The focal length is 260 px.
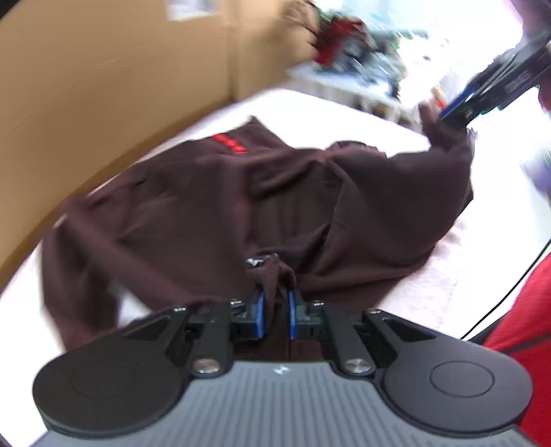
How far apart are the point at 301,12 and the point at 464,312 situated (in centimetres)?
61.1

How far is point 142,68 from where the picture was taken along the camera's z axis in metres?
0.261

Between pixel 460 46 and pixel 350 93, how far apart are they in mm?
1919

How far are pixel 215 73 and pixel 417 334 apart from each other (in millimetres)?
449

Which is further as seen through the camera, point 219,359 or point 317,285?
point 317,285

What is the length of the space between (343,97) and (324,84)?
5.2 centimetres

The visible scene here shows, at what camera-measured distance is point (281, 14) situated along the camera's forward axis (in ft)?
1.250

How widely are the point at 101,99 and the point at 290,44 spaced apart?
16.10 inches

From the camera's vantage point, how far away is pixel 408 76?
1.491ft

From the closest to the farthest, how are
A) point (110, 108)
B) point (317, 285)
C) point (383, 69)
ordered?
1. point (317, 285)
2. point (110, 108)
3. point (383, 69)

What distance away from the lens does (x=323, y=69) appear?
504 mm

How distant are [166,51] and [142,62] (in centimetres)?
4.0

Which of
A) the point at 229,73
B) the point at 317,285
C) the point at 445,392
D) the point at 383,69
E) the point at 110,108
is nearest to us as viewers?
the point at 445,392

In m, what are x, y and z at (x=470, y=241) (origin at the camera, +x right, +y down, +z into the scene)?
(0.201, 0.009, 0.224)

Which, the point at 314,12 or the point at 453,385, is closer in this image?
the point at 453,385

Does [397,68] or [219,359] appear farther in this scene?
[397,68]

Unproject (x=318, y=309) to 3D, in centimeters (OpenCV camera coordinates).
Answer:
(1.5, 3.2, 10.4)

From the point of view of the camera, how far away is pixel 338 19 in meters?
0.399

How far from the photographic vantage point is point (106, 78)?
228mm

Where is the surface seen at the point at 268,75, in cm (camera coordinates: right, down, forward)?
(-2.9, -32.6, 46.4)

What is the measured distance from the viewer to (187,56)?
30.2 cm

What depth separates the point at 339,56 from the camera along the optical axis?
0.472 metres

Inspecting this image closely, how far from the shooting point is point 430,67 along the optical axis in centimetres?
58.3
